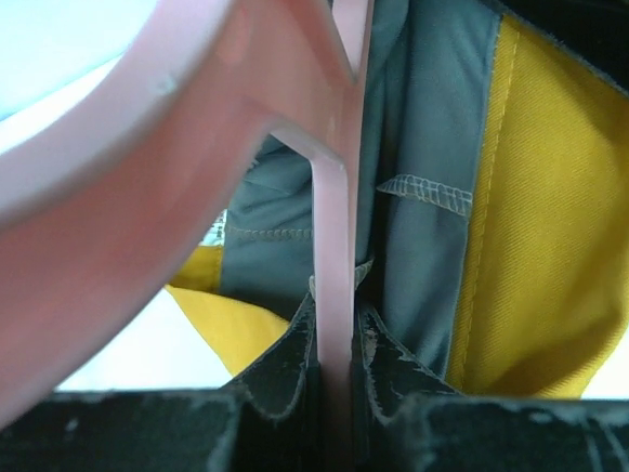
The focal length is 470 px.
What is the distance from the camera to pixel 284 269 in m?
0.191

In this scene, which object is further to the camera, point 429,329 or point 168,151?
point 429,329

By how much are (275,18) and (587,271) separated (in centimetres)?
10.6

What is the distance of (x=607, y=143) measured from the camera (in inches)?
4.71

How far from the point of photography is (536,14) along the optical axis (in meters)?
0.097

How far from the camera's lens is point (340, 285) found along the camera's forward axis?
0.100 metres

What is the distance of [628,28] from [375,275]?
8.8 centimetres

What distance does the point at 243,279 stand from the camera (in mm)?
200

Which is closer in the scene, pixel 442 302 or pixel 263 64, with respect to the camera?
pixel 263 64

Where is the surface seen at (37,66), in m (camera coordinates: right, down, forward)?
(-0.288, -0.177, 0.507)

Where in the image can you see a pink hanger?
(338, 232)

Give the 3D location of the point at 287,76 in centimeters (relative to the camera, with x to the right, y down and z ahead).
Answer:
(-0.4, -2.6, 7.7)

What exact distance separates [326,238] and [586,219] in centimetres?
7.5

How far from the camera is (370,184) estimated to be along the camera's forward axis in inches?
5.22

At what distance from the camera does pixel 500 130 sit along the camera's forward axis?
121 mm

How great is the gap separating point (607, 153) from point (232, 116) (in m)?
0.104

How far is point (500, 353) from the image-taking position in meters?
0.129

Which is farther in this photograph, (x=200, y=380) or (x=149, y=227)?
(x=200, y=380)

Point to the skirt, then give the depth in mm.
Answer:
[550,199], 122 mm
